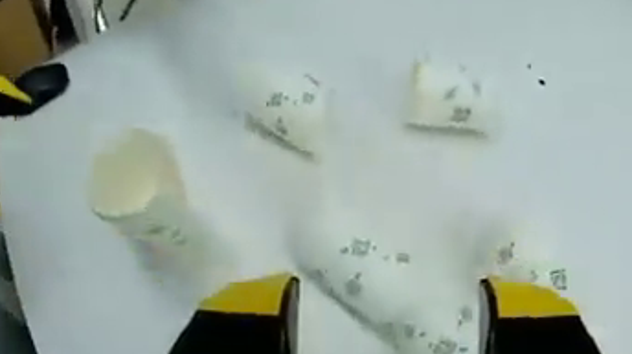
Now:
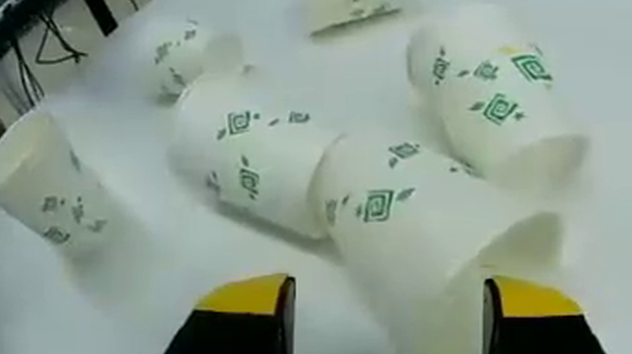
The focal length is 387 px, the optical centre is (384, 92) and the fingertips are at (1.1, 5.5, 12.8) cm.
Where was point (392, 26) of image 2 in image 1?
[472, 147]
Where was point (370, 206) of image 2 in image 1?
[440, 347]
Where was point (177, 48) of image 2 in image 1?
[292, 106]
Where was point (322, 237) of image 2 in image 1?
[385, 328]
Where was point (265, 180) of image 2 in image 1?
[367, 292]
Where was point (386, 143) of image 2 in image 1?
[457, 304]
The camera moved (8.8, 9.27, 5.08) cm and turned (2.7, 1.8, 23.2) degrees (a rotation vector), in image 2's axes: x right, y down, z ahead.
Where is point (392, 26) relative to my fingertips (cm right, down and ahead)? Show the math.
Match in image 1: (472, 147)
Lens distortion: small
Corrected for the turn = (472, 147) rotated by (-2.7, -1.8, -23.2) degrees = (478, 128)
Shift in y = 128 - 26 = 102 px
Pixels from centre = 128 - 92 = 36 px
Depth = (focal length · move down - pixels from centre · move ahead) / shift = (387 · 9.27 - 36 · 5.08) / 102 = (3587.49 - 182.88) / 102 = 3404.61 / 102 = 33.4 cm
Right of the camera = (x - centre x) · depth / focal length = (392 - 384) · 33.4 / 387 = 0.7 cm
Down from the camera = (y - centre y) · depth / focal length = (26 - 92) · 33.4 / 387 = -5.7 cm
Offset = (right, down, depth) - fingertips = (0.7, -5.7, 33.4) - (1.1, 5.5, 12.8) = (-0.4, -11.2, 20.6) cm
Between the fingers? no
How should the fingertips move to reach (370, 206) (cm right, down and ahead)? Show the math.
Match in image 1: (440, 347)
Lens distortion: too large to triangulate
Depth by eye ≈ 12.8 cm
Right of the camera = (x - centre x) · depth / focal length = (370 - 384) · 12.8 / 387 = -0.5 cm
Down from the camera = (y - centre y) · depth / focal length = (206 - 92) · 12.8 / 387 = 3.8 cm
Offset = (right, down, depth) - fingertips = (-0.5, 3.8, 12.8) - (1.1, 5.5, 12.8) = (-1.6, -1.7, 0.0) cm
Between the fingers? maybe
